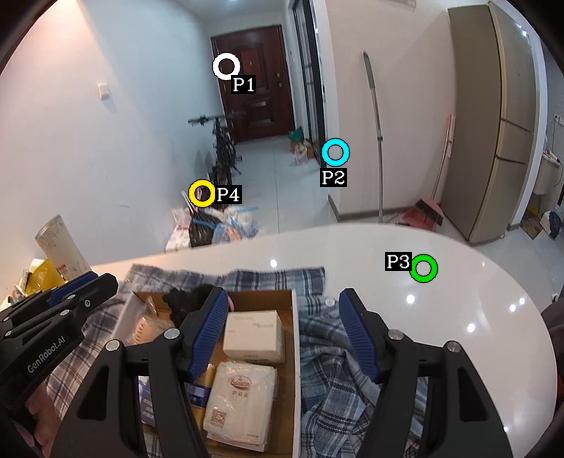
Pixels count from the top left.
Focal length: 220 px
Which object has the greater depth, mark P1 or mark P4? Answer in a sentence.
For mark P1 versus mark P4, the deeper object is mark P1.

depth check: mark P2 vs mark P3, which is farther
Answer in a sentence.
Between mark P3 and mark P2, the one that lies farther from the camera is mark P2.

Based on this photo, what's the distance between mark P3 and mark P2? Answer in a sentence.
The real-world distance between mark P3 and mark P2 is approximately 1.24 meters.

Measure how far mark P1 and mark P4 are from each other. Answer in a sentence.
Going straight from mark P1 to mark P4 covers 2.92 meters.

